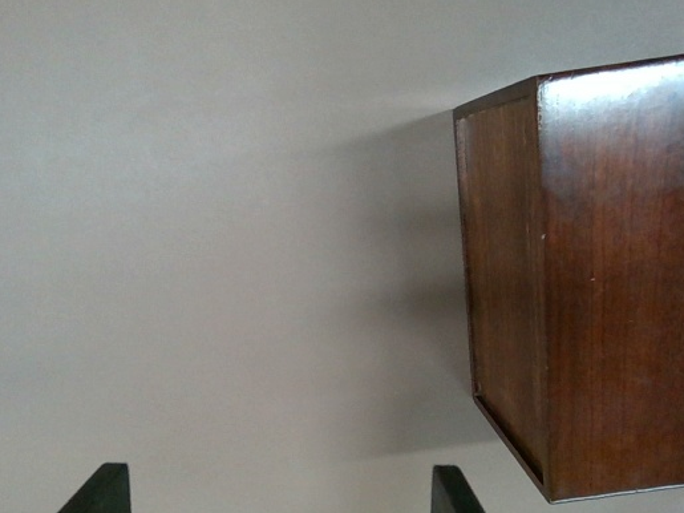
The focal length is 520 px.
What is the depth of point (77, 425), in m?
0.650
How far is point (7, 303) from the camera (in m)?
0.610
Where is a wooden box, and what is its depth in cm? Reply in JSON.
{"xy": [595, 172], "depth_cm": 37.2}
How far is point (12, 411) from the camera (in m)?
0.643
